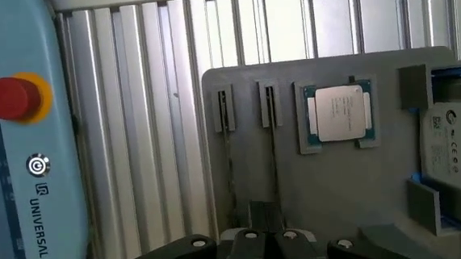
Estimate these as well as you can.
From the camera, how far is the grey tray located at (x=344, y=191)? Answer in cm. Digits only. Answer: 26
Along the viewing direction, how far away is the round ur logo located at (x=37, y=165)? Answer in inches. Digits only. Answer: 9
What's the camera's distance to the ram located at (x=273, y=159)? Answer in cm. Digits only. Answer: 26
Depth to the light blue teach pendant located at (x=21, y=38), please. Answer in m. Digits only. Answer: 0.22
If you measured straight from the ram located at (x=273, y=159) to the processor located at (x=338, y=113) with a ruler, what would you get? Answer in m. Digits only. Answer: 0.06
